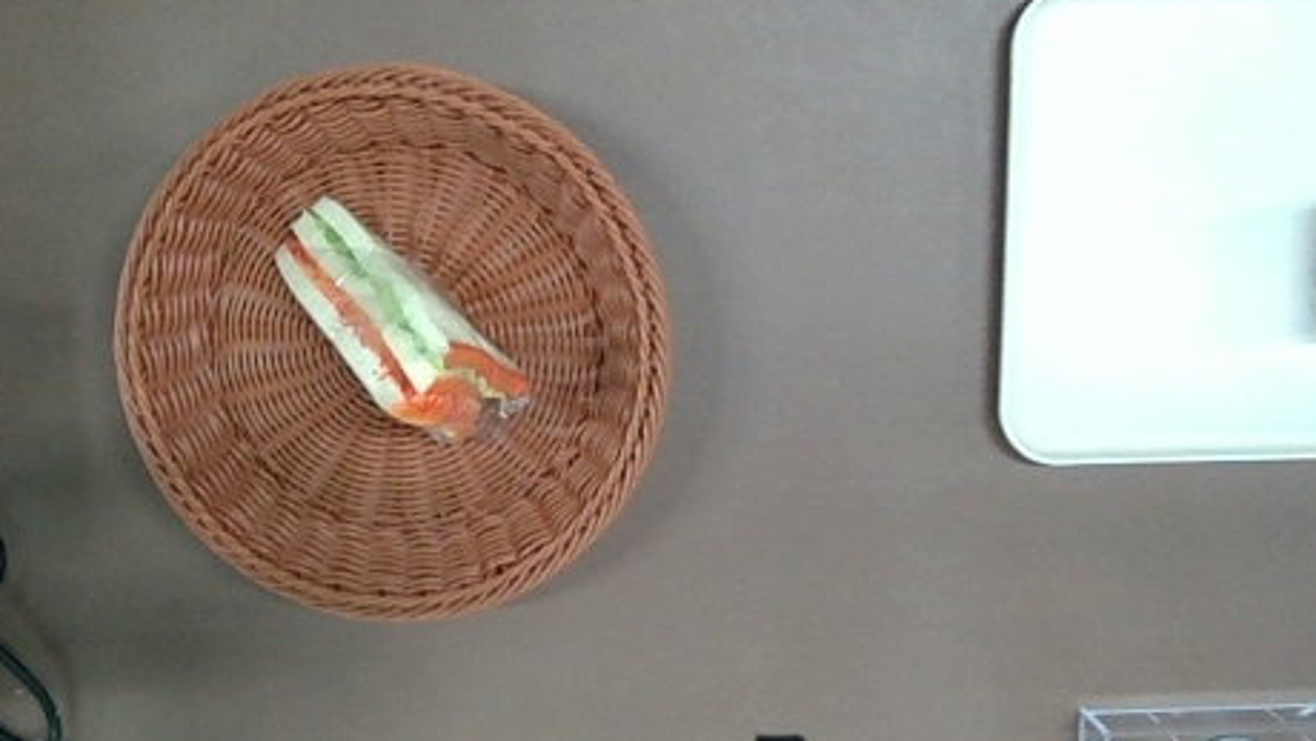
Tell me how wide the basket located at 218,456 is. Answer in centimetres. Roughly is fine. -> 29 cm
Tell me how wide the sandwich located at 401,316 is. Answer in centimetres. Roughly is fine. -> 6 cm
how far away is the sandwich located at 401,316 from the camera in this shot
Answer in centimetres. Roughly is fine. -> 53 cm
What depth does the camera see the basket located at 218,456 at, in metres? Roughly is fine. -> 0.62 m
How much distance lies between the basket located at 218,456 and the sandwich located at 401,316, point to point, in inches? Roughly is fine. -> 6 in
